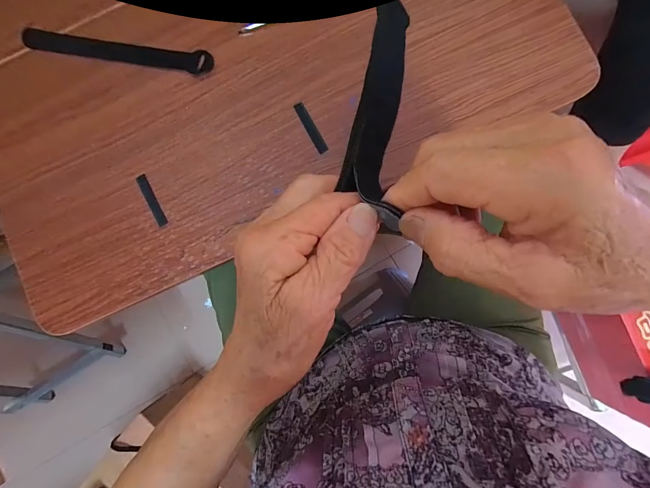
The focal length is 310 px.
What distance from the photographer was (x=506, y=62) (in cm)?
28.9

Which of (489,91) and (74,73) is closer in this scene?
(489,91)

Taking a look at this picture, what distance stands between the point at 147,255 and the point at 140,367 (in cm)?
94.5

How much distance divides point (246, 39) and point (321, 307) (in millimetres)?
301

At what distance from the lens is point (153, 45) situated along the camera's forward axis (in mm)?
320

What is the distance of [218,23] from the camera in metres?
0.312

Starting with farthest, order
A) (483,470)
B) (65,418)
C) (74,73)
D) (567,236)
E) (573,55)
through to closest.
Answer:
(65,418)
(74,73)
(573,55)
(483,470)
(567,236)

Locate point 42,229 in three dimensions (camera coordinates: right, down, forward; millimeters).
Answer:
(-277, -14, 303)

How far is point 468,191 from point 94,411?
1.287 m

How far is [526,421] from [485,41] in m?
0.317

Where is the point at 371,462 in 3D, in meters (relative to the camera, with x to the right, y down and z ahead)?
(0.029, 0.136, 0.193)

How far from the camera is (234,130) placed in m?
0.306

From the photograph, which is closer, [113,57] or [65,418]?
[113,57]

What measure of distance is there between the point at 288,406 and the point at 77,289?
238 mm

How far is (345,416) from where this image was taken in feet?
0.788

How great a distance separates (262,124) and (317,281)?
22.5cm

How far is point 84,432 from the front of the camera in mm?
972

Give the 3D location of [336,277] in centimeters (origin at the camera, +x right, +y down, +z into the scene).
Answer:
(0.5, 1.5, 13.9)

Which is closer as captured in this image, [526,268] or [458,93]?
[526,268]

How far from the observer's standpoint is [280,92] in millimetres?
305

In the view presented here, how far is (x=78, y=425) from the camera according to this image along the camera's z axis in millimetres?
953

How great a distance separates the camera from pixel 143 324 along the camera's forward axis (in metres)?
0.950

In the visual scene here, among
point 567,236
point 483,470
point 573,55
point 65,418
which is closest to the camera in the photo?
point 567,236
